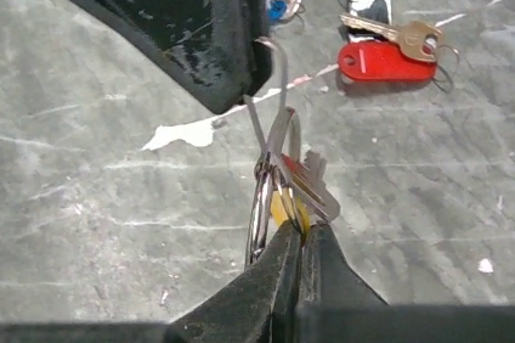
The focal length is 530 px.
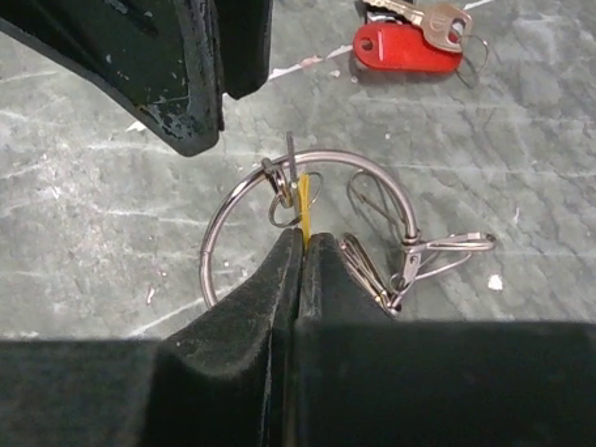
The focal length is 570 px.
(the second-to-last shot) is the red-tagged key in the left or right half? right
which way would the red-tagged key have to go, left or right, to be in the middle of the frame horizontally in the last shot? left
